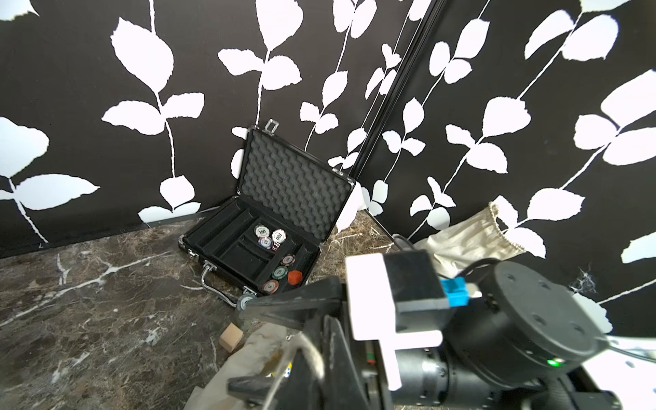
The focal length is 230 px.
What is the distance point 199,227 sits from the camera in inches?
22.32

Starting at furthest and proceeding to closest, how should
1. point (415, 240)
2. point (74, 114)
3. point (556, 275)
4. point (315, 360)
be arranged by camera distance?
1. point (415, 240)
2. point (556, 275)
3. point (74, 114)
4. point (315, 360)

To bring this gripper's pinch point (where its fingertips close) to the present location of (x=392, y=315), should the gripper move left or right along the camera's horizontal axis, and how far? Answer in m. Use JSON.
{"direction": "right", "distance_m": 0.031}

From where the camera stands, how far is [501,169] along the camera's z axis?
63.0 centimetres

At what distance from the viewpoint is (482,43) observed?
2.021ft

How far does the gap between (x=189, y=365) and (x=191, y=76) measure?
49.6cm

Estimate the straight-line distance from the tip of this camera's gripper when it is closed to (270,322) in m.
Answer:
0.120

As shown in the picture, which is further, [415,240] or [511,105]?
[415,240]

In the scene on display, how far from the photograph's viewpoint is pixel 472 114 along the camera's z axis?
65.9cm

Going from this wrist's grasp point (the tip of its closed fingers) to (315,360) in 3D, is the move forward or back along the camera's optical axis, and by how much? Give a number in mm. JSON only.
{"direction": "back", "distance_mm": 24}

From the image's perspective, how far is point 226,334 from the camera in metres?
0.429

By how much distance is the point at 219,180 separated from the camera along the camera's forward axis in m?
0.639

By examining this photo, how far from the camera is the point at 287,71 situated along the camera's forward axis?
0.555m

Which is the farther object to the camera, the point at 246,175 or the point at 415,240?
the point at 415,240

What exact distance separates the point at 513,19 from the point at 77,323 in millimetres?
1088

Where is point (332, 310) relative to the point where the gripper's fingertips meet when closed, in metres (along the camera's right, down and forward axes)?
(0.008, 0.032, 0.087)

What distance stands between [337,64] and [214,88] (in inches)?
12.81

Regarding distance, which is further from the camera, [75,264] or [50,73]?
[75,264]

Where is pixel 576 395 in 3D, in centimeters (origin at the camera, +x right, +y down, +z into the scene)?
(18.8, 13.7, 17.0)

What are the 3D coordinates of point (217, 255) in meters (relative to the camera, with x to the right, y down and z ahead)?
(-0.250, 0.125, 0.546)

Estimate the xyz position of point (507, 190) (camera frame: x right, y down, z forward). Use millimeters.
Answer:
(506, -22, 627)

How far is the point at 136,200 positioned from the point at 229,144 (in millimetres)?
245

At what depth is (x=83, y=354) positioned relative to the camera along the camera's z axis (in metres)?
0.365

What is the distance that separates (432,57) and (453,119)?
19.5 cm

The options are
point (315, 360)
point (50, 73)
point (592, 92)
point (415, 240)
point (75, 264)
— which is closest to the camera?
point (315, 360)

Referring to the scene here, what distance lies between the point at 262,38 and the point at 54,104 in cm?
36.3

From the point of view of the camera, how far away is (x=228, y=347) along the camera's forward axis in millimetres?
422
